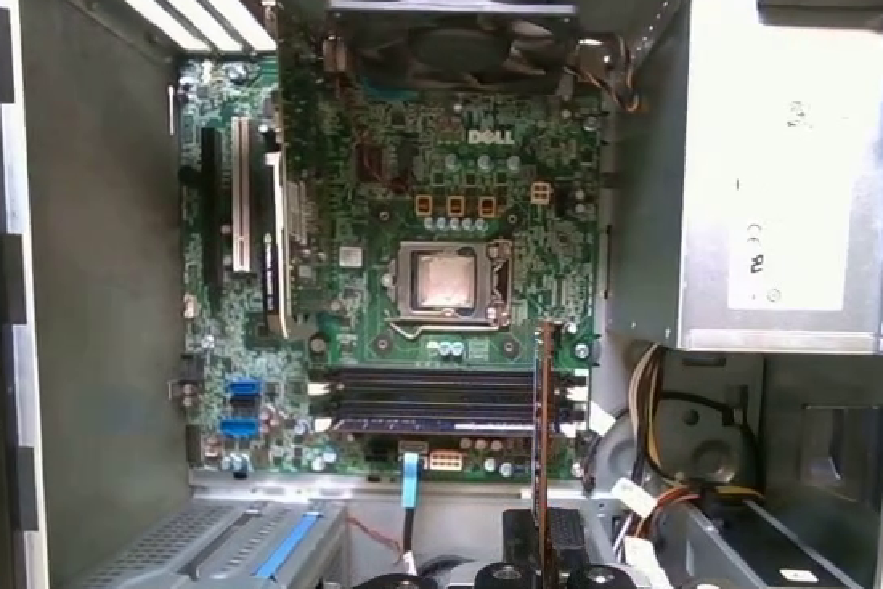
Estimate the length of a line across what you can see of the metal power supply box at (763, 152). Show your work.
Real span ≈ 12.3 cm
Opposite edges: (749, 350), (774, 6)
Apparent span = √((774 - 749)² + (350 - 6)²) = 345 px
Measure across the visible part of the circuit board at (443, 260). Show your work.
Real span ≈ 24.5 cm
Opposite edges: (184, 254), (596, 265)
Apparent span = √((596 - 184)² + (265 - 254)²) = 412 px
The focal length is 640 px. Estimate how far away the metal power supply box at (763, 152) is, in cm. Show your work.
Depth = focal length × real span / apparent span = 640 × 12.3 / 345 = 22.8 cm
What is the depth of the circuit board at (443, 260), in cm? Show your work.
Depth = focal length × real span / apparent span = 640 × 24.5 / 412 = 38.1 cm
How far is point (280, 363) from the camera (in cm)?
38.2
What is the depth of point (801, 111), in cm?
22.7
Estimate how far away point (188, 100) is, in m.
0.365
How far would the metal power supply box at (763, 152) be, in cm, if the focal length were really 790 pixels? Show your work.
Depth = focal length × real span / apparent span = 790 × 12.3 / 345 = 28.2 cm
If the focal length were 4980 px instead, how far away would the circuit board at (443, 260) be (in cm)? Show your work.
Depth = focal length × real span / apparent span = 4980 × 24.5 / 412 = 296.1 cm
